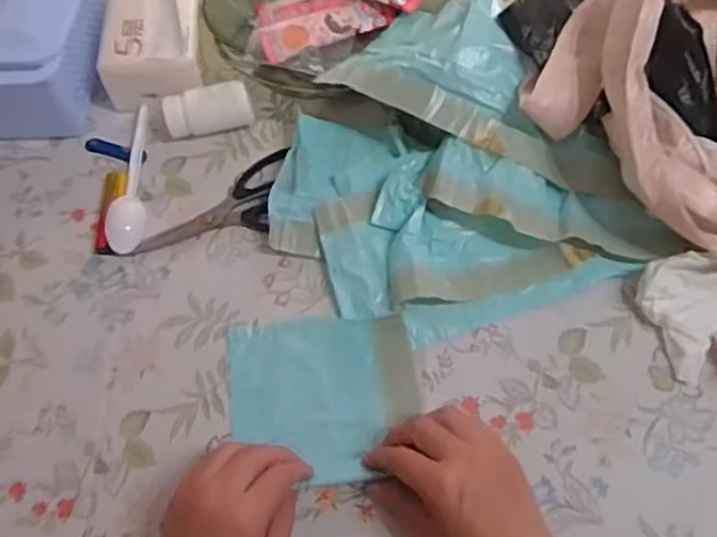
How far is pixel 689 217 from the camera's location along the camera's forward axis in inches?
19.94

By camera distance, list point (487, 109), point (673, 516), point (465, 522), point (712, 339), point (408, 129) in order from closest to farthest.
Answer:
point (465, 522)
point (673, 516)
point (712, 339)
point (487, 109)
point (408, 129)

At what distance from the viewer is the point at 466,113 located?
1.931ft

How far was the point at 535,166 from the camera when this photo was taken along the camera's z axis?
1.937ft

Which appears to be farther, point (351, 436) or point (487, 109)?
point (487, 109)

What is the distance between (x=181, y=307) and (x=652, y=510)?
39.2cm

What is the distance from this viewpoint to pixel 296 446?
513 millimetres

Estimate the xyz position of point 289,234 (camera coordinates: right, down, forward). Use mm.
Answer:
(-58, -28, 585)

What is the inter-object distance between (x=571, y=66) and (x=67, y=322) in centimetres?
46.8

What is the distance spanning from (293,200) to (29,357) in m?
0.255

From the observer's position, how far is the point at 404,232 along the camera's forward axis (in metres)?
0.563

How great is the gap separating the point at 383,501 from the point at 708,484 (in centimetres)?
23.1

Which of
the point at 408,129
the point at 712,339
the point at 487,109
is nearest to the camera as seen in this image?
the point at 712,339

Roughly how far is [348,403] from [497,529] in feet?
0.502

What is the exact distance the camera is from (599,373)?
53.2 centimetres

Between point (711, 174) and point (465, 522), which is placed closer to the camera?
point (465, 522)

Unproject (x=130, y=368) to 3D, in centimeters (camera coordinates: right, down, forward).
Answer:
(-18.4, 8.1, 55.9)

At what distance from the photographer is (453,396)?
0.531m

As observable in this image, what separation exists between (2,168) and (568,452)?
572 mm

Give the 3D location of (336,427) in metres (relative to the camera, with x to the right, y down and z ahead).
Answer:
(-0.016, 0.120, 0.520)

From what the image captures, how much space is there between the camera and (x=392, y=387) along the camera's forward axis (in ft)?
1.745

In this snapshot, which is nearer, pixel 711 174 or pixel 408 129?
pixel 711 174

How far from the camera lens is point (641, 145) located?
0.525m
